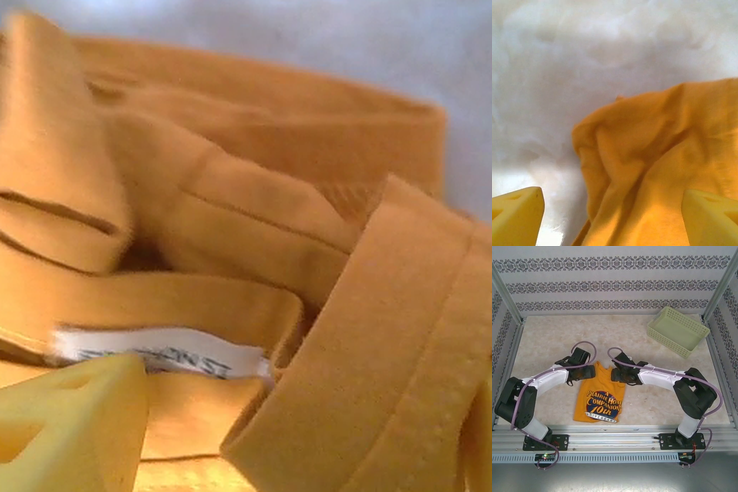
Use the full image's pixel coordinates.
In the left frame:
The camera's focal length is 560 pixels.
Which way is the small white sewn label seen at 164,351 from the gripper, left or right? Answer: left
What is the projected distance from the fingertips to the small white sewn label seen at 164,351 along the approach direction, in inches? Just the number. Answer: 0.2
